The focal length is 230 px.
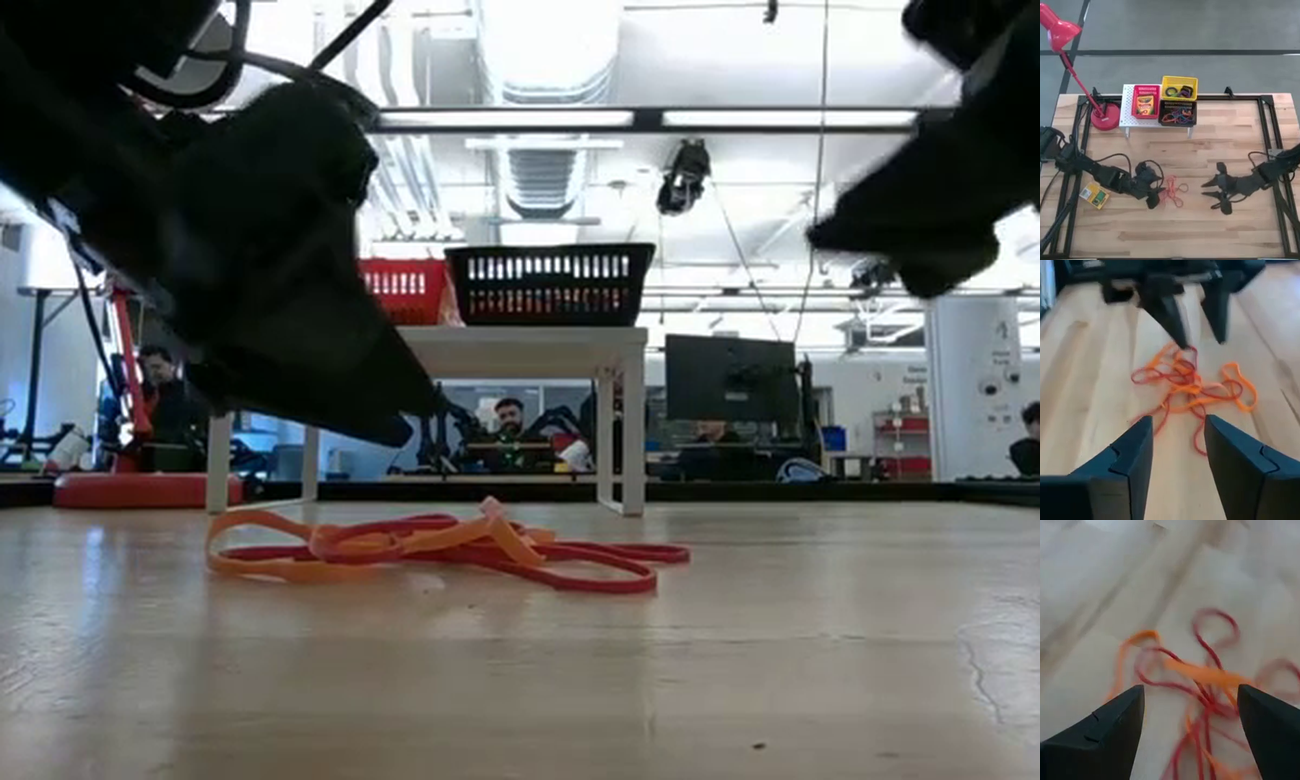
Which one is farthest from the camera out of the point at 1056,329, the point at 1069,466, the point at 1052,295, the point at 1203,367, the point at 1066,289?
the point at 1066,289

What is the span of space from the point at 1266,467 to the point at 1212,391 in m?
0.214

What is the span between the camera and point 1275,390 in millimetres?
271

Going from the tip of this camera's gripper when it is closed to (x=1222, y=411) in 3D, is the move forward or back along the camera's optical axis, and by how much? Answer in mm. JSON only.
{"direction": "forward", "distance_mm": 145}

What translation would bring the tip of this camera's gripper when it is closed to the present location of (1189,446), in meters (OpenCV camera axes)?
(0.012, 0.036, 0.118)

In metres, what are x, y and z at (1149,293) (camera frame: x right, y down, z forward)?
(-0.021, -0.100, 0.242)

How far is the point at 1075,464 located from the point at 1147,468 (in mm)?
164

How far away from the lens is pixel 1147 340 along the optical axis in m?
0.359

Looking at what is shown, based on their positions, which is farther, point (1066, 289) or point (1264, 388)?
point (1066, 289)

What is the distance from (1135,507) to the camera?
0.065 metres

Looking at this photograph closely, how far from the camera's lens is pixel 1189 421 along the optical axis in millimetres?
249

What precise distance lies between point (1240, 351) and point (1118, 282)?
0.182 meters

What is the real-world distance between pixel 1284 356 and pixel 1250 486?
0.927ft

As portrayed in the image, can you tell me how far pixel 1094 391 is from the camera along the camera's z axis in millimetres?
288

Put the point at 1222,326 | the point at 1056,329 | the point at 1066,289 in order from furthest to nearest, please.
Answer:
1. the point at 1066,289
2. the point at 1056,329
3. the point at 1222,326

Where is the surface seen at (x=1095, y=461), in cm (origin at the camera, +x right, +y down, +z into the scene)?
(-2.0, 2.0, 6.4)

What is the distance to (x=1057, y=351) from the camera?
35.6 centimetres

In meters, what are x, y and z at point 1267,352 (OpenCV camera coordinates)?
(0.131, -0.051, 0.320)

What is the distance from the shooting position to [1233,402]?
26.2cm

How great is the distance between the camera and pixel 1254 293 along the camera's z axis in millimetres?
446

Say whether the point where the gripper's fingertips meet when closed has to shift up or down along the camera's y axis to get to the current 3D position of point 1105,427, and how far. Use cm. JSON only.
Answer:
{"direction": "down", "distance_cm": 2.2}

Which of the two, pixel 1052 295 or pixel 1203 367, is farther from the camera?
pixel 1052 295

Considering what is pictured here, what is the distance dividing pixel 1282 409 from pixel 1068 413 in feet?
0.772

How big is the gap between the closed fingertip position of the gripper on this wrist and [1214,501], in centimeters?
11.2

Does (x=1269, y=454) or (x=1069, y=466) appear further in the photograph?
(x=1069, y=466)

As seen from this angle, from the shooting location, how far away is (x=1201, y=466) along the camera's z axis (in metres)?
0.213

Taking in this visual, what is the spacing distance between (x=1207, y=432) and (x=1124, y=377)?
218 millimetres
